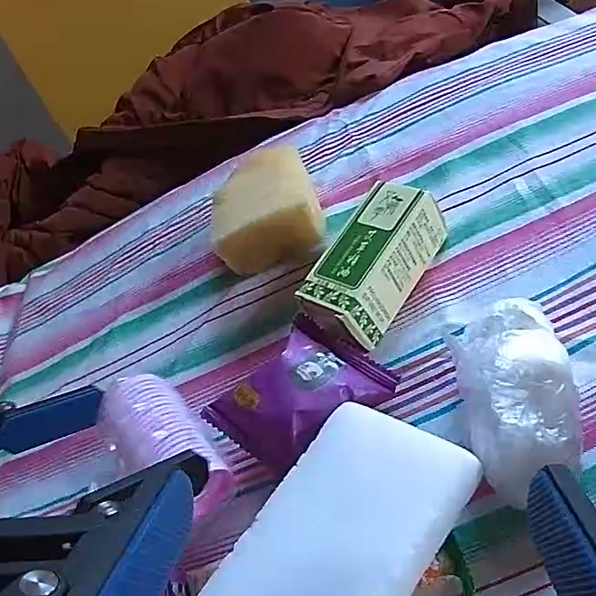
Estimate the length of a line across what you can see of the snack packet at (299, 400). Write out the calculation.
True size ~ 6.2 cm
Edges: (247, 452), (355, 346)
Size in the image = sqrt((355 - 247)**2 + (452 - 346)**2) = 151 px
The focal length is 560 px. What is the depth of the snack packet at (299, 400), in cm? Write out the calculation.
Depth = focal length * true size / size in the image = 560 * 6.2 / 151 = 23.0 cm
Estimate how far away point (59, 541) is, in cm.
13.9
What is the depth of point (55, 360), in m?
0.332
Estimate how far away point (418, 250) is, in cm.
25.0
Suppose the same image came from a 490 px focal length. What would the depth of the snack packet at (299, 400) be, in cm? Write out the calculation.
Depth = focal length * true size / size in the image = 490 * 6.2 / 151 = 20.1 cm
